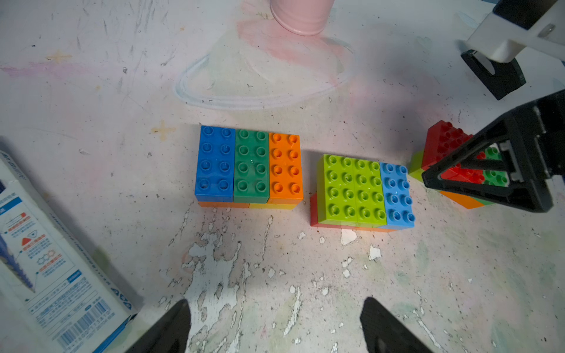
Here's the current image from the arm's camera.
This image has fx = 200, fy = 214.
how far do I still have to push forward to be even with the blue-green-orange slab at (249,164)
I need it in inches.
4.4 inches.

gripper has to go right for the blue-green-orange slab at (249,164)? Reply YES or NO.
NO

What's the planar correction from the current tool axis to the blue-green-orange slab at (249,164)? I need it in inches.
Left: 1.0 inches, up: 0.9 inches.

